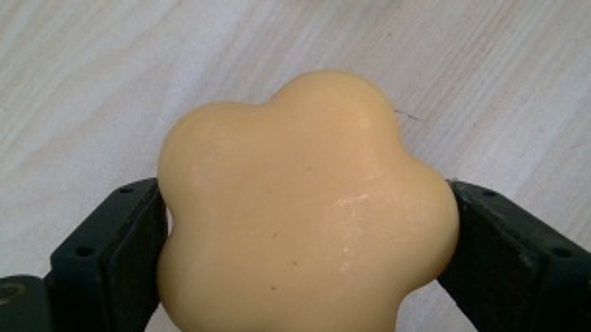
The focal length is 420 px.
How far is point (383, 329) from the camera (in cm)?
8.0
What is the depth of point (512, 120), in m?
0.154
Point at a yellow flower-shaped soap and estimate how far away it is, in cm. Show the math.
Location: (313, 215)
Opposite edges: (174, 224), (456, 224)
Size in pixels = 456 - 174 = 282 px
Physical size: about 5.8 cm
Depth = focal length * physical size / size in pixels = 420 * 5.8 / 282 = 8.6 cm
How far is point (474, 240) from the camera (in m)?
0.088
